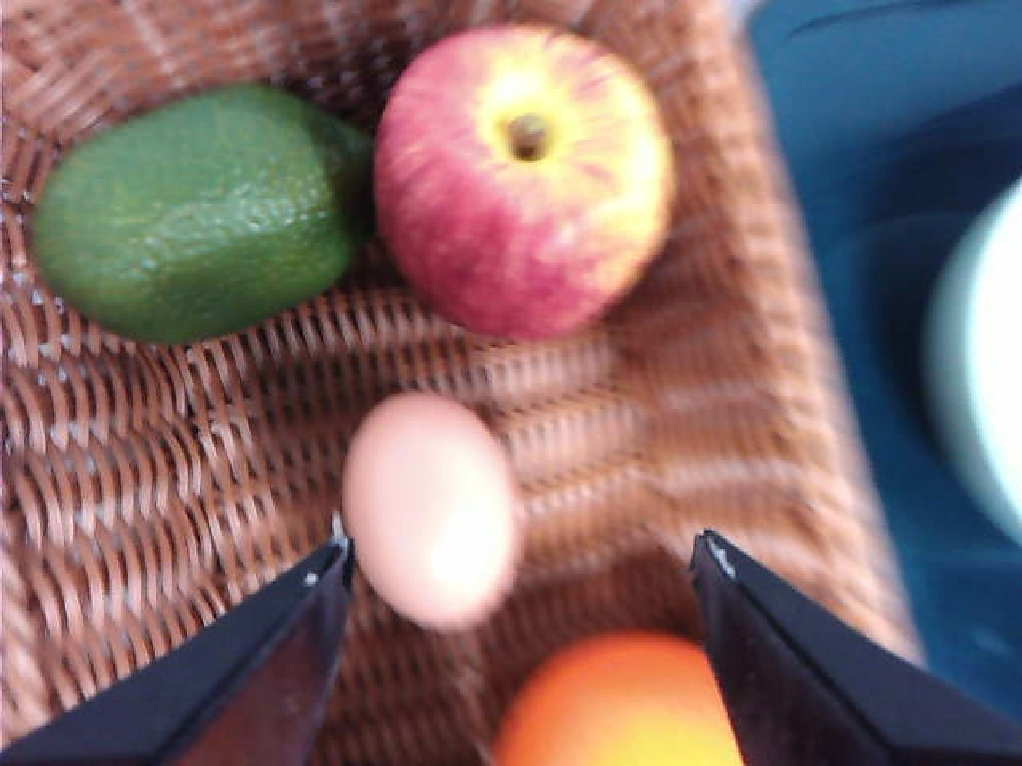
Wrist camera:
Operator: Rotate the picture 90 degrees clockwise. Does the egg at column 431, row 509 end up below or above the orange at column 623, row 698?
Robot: above
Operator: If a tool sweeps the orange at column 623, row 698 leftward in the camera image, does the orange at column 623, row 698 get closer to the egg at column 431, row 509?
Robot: yes
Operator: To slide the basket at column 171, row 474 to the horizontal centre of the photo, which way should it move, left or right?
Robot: right
